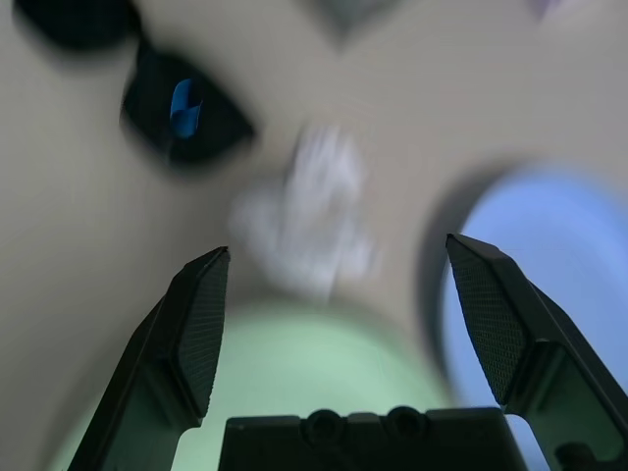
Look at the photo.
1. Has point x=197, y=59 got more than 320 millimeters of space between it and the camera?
No.
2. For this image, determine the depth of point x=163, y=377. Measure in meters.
0.083 meters.
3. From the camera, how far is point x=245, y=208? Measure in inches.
8.1 inches.
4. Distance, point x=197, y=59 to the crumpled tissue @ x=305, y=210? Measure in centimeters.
10.5 centimeters.
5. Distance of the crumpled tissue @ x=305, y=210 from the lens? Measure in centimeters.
21.6 centimeters.
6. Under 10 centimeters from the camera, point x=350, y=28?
No.
